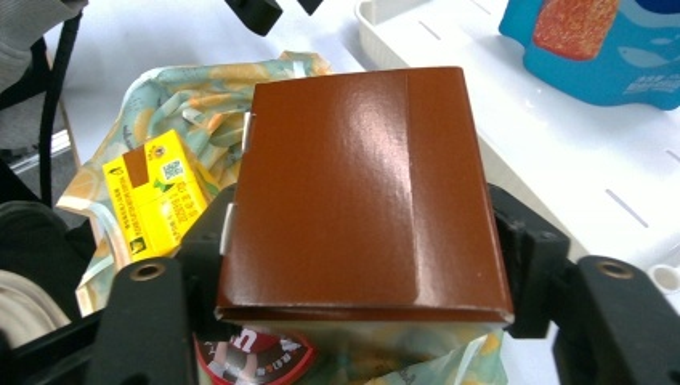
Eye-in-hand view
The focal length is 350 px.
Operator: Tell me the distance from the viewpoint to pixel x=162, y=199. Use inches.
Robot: It's about 6.5 in away.
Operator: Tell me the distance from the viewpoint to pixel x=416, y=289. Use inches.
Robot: It's about 2.7 in away.
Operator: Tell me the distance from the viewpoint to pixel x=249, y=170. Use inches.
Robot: It's about 3.3 in away.
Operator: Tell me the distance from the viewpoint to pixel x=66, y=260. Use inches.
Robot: It's about 12.9 in away.
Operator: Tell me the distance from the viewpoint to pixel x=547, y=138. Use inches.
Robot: It's about 11.1 in away.
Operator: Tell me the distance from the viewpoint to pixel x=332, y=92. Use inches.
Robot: It's about 3.7 in away.
